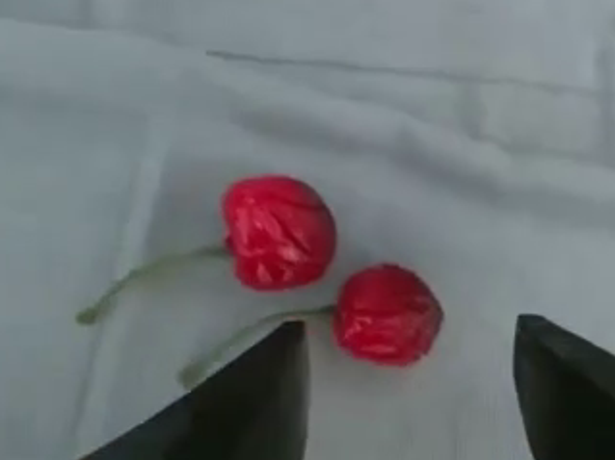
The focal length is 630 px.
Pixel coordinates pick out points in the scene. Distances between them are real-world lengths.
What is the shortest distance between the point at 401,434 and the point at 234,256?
5.3 cm

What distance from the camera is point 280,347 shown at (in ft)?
0.303

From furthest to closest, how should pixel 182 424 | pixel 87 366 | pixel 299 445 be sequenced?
pixel 87 366
pixel 299 445
pixel 182 424

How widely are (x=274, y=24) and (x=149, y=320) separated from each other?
6.7cm

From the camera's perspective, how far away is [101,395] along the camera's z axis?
4.95 inches

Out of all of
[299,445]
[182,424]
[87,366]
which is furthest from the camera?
[87,366]

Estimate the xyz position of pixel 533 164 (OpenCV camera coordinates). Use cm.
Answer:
(5.2, -1.5, 14.0)

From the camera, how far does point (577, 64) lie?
143 mm

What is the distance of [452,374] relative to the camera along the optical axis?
135mm

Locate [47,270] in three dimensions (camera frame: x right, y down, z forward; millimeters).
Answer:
(-51, 8, 127)

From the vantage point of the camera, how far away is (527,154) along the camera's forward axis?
0.463 ft

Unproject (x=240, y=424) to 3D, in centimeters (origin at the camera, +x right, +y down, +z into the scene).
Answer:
(-0.7, 2.1, 6.8)

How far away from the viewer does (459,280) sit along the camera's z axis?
0.136 m

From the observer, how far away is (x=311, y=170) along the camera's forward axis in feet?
0.437

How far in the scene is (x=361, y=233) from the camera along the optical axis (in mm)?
135

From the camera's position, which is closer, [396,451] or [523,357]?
[523,357]

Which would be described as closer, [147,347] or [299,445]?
[299,445]

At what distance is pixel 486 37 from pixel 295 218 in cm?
6.3

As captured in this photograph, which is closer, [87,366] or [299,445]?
[299,445]

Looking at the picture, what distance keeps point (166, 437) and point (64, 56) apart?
0.295 ft

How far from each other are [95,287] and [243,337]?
3.1 cm

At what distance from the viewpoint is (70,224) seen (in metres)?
0.127

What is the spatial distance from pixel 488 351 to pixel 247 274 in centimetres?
5.6
